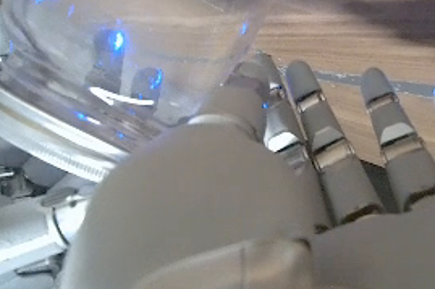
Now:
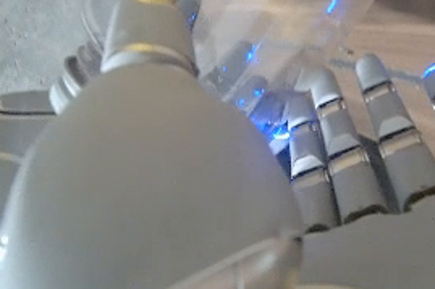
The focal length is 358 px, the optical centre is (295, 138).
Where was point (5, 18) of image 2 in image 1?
out of view
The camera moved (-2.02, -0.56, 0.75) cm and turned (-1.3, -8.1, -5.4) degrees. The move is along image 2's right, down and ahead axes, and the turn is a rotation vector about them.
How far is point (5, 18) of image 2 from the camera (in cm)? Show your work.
Match in image 1: out of view, so can't triangulate
Estimated depth ≈ 71.9 cm
